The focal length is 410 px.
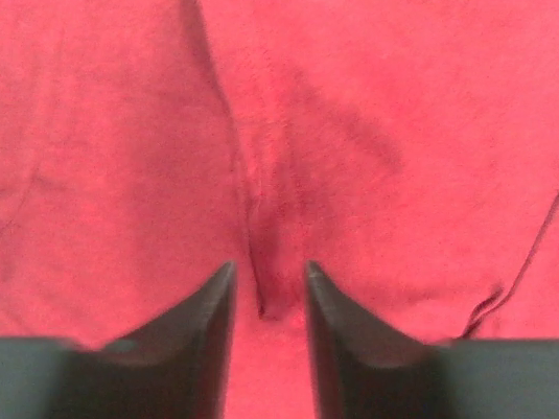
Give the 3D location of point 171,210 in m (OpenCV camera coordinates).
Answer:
(-0.048, 0.001, 0.182)

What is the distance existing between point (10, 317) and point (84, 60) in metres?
0.125

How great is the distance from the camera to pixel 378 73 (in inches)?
6.74

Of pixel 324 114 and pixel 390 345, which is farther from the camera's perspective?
pixel 324 114

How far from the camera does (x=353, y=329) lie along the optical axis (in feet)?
0.279

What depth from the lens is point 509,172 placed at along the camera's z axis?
0.180 metres

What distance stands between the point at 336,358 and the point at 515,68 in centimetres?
15.7

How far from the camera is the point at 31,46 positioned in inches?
6.68

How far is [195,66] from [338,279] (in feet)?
0.367

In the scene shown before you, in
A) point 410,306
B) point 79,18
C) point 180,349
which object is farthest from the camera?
point 410,306

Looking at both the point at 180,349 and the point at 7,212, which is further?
the point at 7,212

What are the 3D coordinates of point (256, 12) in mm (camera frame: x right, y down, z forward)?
(-9, -80, 167)

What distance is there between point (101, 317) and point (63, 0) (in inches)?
5.48

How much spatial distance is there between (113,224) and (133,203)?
0.53 inches

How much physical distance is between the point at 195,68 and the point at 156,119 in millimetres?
27

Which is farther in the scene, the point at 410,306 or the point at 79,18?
the point at 410,306

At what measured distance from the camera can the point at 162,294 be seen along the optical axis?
19.0 cm

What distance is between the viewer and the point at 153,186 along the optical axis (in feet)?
0.592

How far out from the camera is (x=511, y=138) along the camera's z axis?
17.7 cm

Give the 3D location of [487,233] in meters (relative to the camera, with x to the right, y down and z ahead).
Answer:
(0.094, 0.011, 0.186)

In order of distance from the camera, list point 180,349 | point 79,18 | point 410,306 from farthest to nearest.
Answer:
point 410,306, point 79,18, point 180,349

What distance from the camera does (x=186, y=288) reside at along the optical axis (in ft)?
0.622

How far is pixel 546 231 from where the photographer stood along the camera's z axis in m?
0.185
